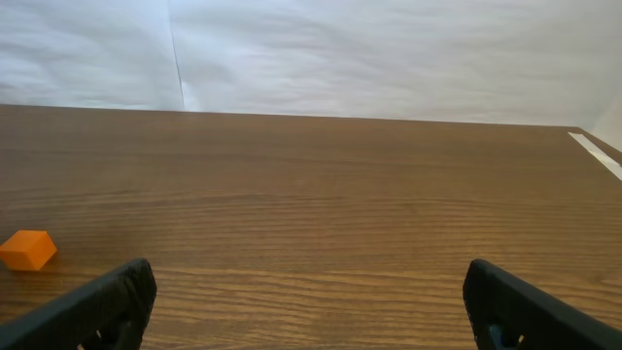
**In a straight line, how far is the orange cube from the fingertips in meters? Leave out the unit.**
0.317

